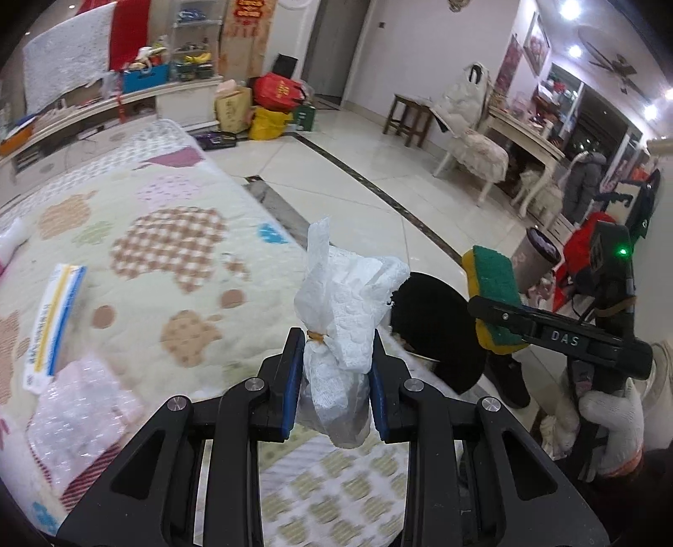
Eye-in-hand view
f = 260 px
(1) distance from camera to the spot at pixel <429, 66>?
Solution: 1.88m.
(2) Figure out whether the quilted patchwork bed located at <177, 269> or the spot at pixel <349, 122> is nearer the camera.
Solution: The quilted patchwork bed located at <177, 269>.
(3) What's the distance from my viewpoint to the spot at pixel <480, 84>?
Solution: 1.27m.
(4) How far is the quilted patchwork bed located at <177, 269> to the spot at pixel <429, 66>?
Solution: 2.94m.
(5) depth from camera for the spot at pixel <323, 206>
Solution: 1.21m.
(6) Which has the larger distance to the camera, the spot at pixel <488, 118> or the spot at pixel <436, 153>?
Solution: The spot at pixel <436, 153>.
